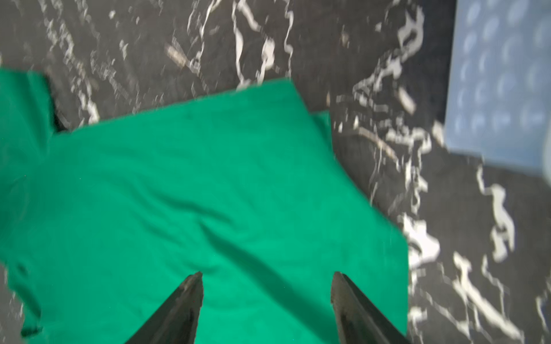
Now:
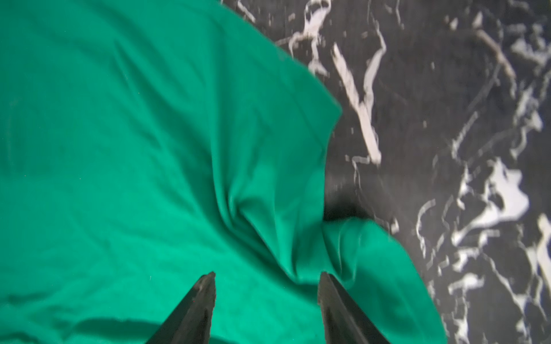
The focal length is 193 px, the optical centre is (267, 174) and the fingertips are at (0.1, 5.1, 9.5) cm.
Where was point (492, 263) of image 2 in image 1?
[429, 297]
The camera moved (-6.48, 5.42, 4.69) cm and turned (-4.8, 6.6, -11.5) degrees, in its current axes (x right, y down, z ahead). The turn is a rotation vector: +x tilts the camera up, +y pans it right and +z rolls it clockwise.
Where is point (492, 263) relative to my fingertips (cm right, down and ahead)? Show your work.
Same point in image 1: (429, 297)
Lens distortion: small
Corrected for the turn = (429, 297) rotated by (4.8, -6.6, 11.5) degrees = (366, 291)
Disparity in x = 366 - 492 = -126 px
Pixels from centre = 366 - 267 = 99 px
Depth = (focal length * move right - pixels from centre * move ahead) / disparity = (193 * (-6.48) - 99 * 4.69) / (-126) = (-1250.64 - 464.31) / (-126) = -1714.95 / (-126) = 13.6 cm
Right of the camera ≈ 15.9 cm
Down from the camera ≈ 5.8 cm
Offset = (right, down, depth) - fingertips = (15.9, 5.8, 13.6) - (0.1, 5.1, 9.5) = (15.8, 0.7, 4.1) cm
Would the fingertips close on that exact spot? no
